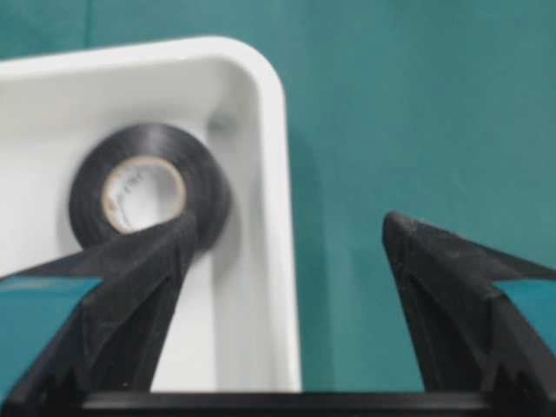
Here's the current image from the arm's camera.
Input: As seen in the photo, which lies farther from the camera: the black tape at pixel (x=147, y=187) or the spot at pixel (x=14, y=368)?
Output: the black tape at pixel (x=147, y=187)
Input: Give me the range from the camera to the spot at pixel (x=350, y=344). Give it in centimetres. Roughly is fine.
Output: 24 cm
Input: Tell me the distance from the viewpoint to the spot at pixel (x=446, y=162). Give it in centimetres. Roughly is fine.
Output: 25 cm
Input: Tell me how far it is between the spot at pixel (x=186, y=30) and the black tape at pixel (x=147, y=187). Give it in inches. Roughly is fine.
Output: 3 in
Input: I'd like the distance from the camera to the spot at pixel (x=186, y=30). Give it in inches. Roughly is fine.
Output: 11 in
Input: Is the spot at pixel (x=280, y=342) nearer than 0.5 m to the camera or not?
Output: yes
